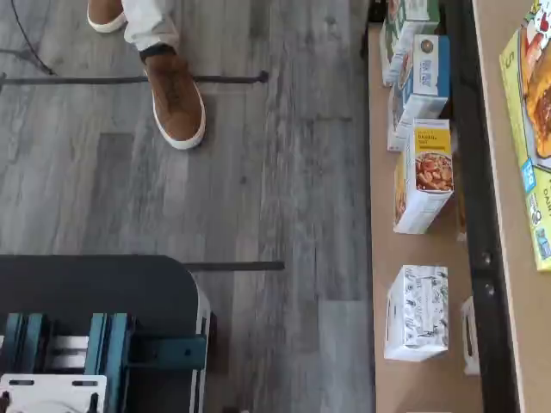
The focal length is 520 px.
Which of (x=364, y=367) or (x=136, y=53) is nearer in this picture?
(x=364, y=367)

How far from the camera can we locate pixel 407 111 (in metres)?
0.861

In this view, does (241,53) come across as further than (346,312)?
Yes

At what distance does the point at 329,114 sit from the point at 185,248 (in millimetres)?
422

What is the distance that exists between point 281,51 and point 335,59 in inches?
4.89

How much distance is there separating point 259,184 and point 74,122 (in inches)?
17.67

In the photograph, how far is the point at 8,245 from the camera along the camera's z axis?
1.100m

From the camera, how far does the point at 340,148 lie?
110.5cm

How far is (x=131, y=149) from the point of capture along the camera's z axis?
1.142 metres

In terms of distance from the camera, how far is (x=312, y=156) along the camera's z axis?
1.104 metres

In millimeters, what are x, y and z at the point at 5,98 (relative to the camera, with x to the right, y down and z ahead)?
(-640, -271, 1206)

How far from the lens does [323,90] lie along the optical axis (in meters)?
1.150

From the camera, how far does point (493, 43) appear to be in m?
0.527

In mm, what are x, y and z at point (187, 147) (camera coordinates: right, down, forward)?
(-203, -145, 1104)

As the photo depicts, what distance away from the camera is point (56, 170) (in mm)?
1140

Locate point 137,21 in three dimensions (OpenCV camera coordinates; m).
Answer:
(-0.302, -0.402, 1.084)

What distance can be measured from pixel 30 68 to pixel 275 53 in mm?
578

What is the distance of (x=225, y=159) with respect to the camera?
1.118m

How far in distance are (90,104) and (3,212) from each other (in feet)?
0.985

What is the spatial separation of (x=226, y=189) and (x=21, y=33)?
66.2 cm
